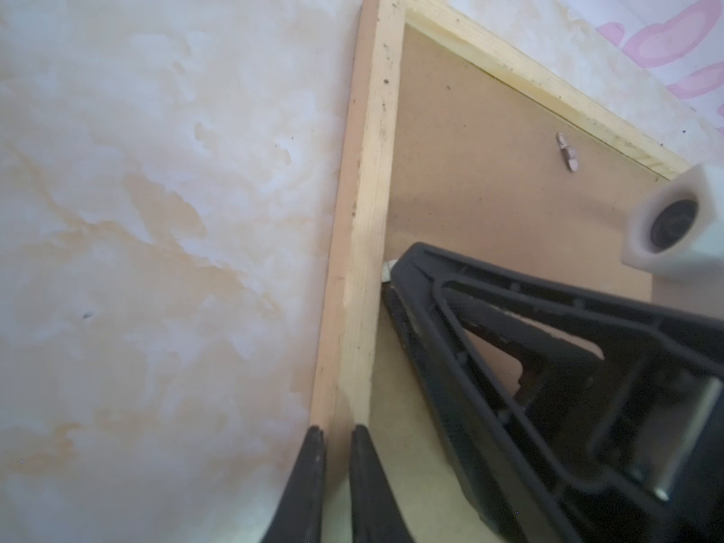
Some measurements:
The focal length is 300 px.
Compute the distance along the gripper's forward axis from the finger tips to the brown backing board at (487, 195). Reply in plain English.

Roughly 9.1 cm.

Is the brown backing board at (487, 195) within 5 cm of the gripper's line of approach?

no

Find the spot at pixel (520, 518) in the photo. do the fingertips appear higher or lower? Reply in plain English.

In the photo, the fingertips appear higher than the spot at pixel (520, 518).

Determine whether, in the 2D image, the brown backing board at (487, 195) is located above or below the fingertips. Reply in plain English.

In the 2D image, the brown backing board at (487, 195) is above the fingertips.

